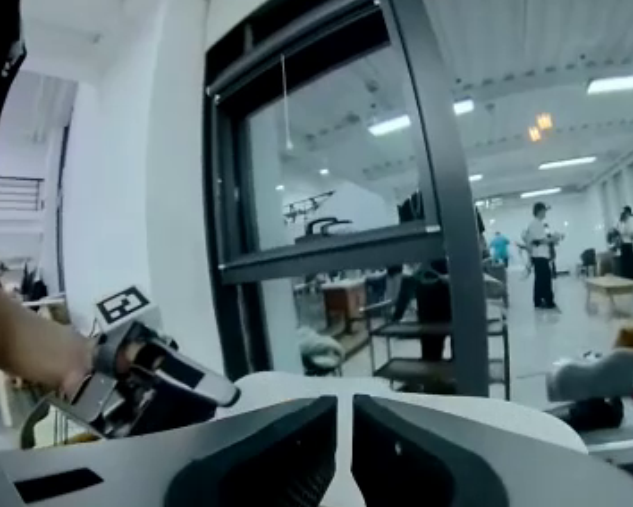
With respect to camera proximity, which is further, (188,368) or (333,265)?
(333,265)

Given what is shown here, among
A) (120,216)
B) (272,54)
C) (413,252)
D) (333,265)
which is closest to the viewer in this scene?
(413,252)

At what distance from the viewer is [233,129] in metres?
1.196

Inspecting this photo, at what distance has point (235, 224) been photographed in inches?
45.32

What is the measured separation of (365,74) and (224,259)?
3.049 feet

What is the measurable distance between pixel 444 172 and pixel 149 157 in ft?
3.310

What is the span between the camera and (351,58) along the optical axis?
2.927 ft

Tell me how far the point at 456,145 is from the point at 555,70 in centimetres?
337.3

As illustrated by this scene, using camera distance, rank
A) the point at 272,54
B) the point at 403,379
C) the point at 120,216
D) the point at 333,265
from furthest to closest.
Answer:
1. the point at 403,379
2. the point at 120,216
3. the point at 272,54
4. the point at 333,265

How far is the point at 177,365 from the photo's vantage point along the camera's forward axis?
0.230 meters

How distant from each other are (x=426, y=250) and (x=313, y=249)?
1.100ft

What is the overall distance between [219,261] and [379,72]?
97.8 centimetres

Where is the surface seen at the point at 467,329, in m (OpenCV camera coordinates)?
(0.341, 0.172, 0.543)

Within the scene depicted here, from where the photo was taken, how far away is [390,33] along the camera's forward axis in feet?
2.178

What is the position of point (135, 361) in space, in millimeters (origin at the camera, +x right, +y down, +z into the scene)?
(-178, 102, 227)

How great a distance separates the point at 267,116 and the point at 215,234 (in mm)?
618

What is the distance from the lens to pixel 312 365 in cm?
164.3

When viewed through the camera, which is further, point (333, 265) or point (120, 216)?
point (120, 216)

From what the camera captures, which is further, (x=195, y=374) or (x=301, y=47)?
(x=301, y=47)

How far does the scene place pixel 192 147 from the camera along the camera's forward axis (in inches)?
42.45

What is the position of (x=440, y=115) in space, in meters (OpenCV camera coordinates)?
(0.292, -0.337, 0.573)

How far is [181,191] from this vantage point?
3.364 feet

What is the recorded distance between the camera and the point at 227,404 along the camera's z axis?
0.222 meters
